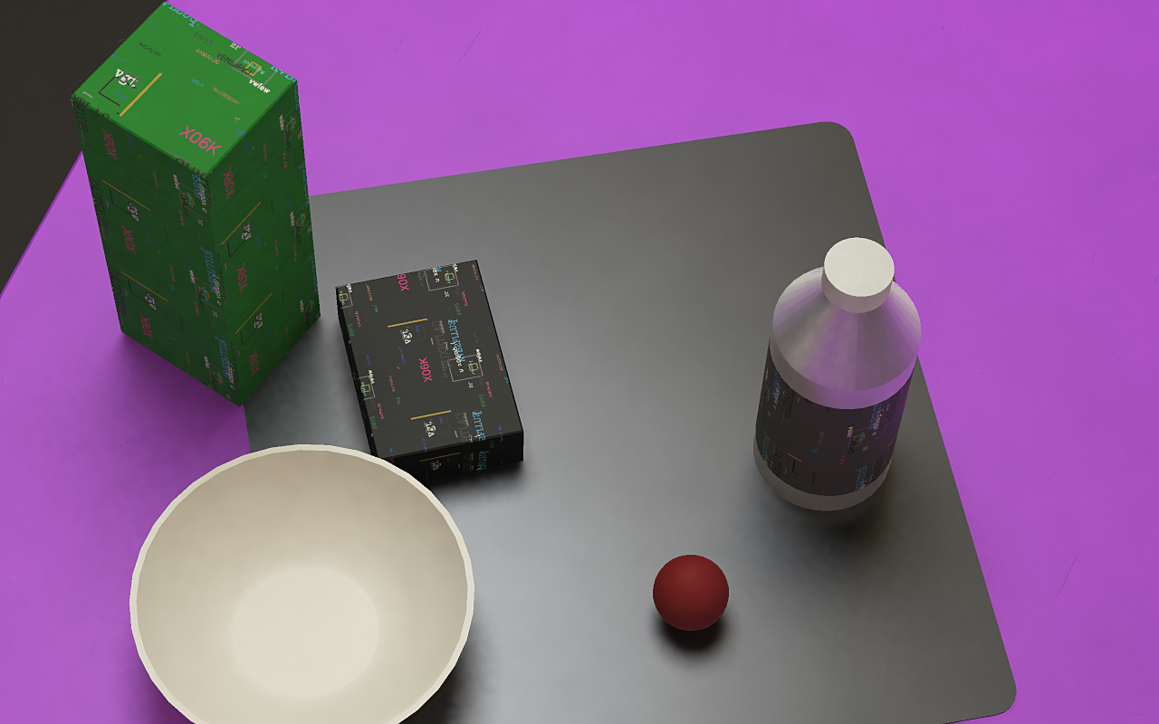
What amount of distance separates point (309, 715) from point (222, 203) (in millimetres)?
234

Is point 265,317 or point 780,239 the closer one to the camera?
point 265,317

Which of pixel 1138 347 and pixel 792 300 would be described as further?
pixel 1138 347

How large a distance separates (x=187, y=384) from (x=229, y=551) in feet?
0.33

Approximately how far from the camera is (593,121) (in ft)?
4.73

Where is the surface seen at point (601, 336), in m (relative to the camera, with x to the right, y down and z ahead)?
(0.011, -0.013, 1.376)

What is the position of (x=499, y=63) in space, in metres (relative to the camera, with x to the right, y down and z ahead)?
(-0.041, -0.154, 1.460)

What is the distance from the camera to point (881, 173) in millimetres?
1431

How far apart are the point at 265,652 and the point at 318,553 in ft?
0.18

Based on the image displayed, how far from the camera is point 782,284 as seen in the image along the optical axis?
1.39 meters

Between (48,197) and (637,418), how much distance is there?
1278mm

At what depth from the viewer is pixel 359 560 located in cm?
130.4

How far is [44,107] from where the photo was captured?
256.6 centimetres

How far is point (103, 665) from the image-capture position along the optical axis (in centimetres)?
128.0

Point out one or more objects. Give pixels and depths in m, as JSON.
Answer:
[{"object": "bowl", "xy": [301, 592], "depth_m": 1.296}, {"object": "box", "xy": [430, 372], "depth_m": 1.329}]

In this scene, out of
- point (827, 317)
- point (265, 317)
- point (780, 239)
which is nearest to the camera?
point (827, 317)

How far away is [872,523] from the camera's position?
1.33 metres

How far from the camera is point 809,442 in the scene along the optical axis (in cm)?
127.9
